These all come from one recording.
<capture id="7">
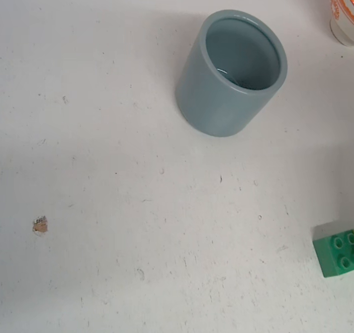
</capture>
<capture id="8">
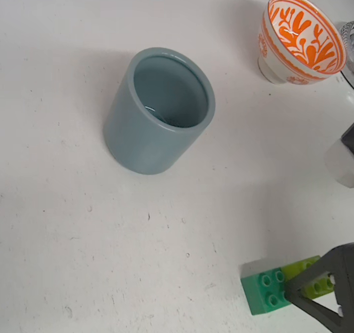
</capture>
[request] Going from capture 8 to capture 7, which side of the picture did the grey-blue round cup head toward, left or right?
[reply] right
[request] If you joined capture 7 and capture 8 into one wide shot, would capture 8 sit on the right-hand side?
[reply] yes
